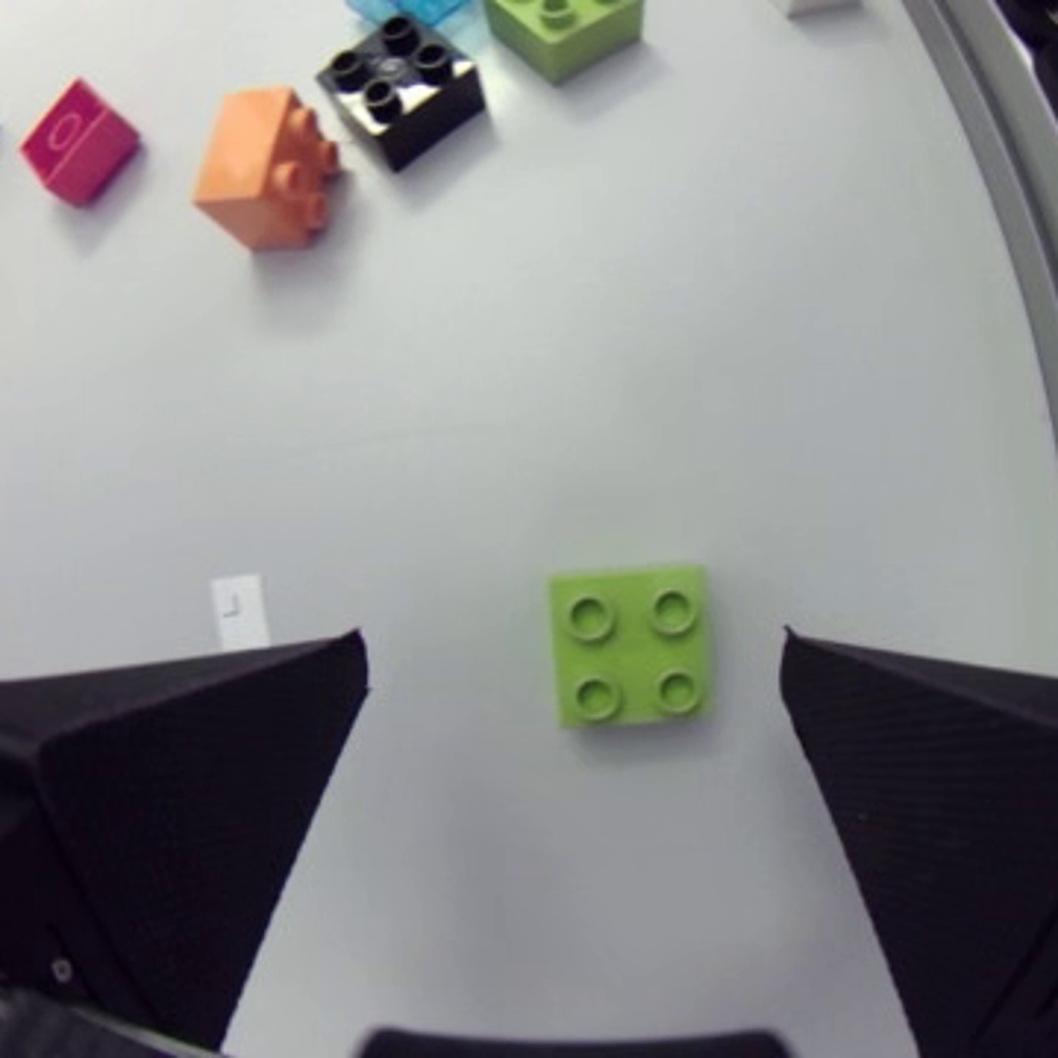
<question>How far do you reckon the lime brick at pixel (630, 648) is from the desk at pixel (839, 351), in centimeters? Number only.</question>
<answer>8.6</answer>
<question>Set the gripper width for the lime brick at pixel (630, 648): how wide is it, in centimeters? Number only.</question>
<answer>3.1</answer>
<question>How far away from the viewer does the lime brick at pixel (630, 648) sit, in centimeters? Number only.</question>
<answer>12.8</answer>
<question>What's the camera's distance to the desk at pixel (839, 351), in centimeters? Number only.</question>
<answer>15.0</answer>
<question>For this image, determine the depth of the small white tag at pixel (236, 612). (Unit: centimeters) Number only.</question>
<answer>15.0</answer>
